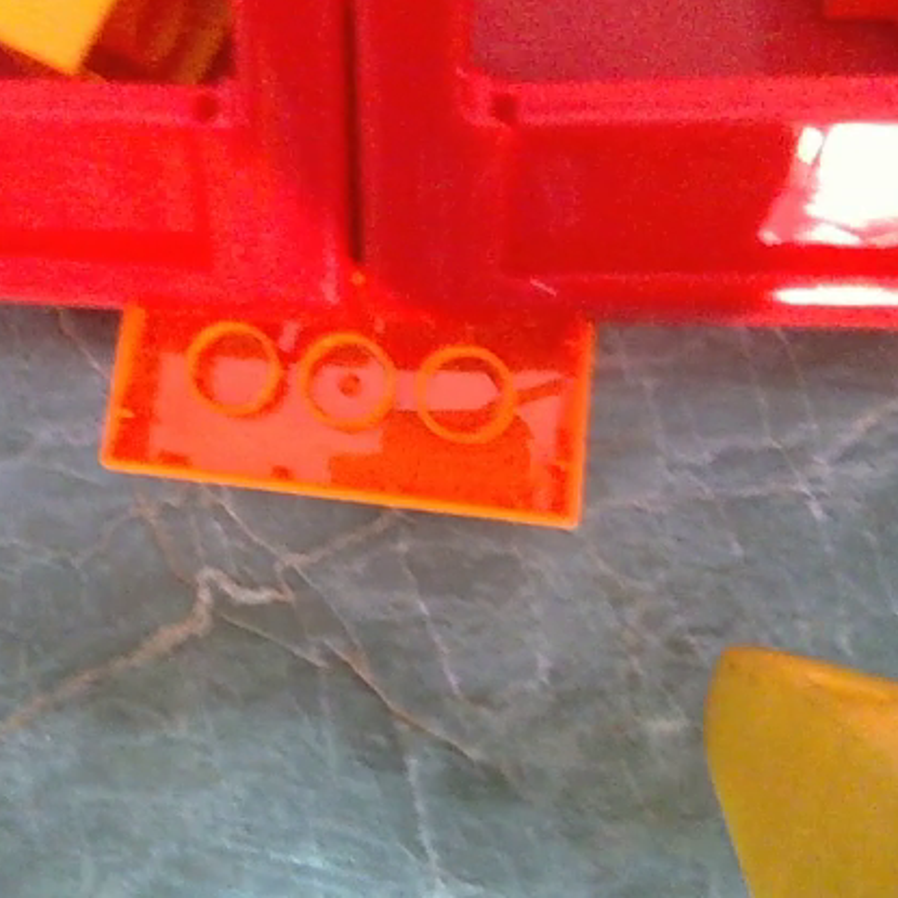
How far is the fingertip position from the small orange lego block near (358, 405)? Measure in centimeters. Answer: 3.9
